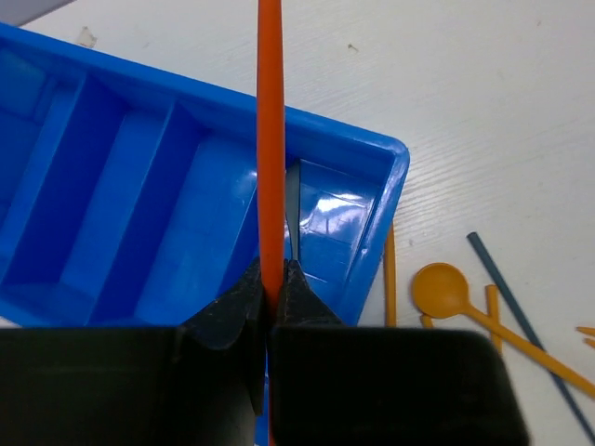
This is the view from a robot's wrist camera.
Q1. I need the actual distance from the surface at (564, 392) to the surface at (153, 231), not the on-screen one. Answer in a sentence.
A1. Taking depth into account, the surface at (564, 392) and the surface at (153, 231) are 0.335 m apart.

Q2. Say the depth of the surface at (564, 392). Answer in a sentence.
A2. The camera's distance to the surface at (564, 392) comes out to 0.261 m.

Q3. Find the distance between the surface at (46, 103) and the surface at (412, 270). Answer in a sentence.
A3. The segment joining the surface at (46, 103) and the surface at (412, 270) has a length of 0.370 m.

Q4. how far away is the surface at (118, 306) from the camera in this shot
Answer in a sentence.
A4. The estimated depth of the surface at (118, 306) from the camera is 0.289 m.

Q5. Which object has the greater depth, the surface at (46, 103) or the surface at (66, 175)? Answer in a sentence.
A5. Of the surface at (46, 103) and the surface at (66, 175), the more remote from the camera is the surface at (46, 103).

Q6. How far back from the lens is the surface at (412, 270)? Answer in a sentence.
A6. The camera is separated from the surface at (412, 270) by 0.289 m.

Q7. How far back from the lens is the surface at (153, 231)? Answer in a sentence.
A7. Looking through the camera, the surface at (153, 231) is about 0.303 m away.

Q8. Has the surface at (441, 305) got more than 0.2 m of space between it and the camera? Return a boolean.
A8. True

